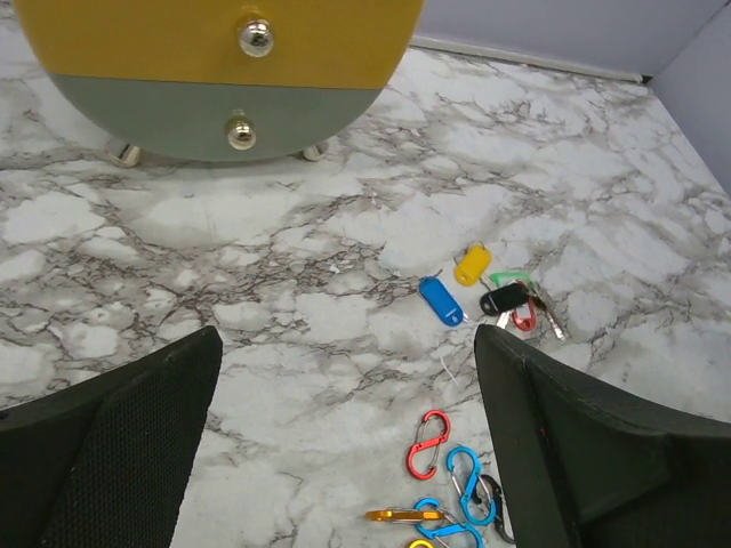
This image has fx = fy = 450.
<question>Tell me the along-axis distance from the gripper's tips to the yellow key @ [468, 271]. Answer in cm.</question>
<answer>Approximately 18.3 cm.</answer>
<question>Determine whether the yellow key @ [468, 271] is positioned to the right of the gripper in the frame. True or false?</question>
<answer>True.</answer>
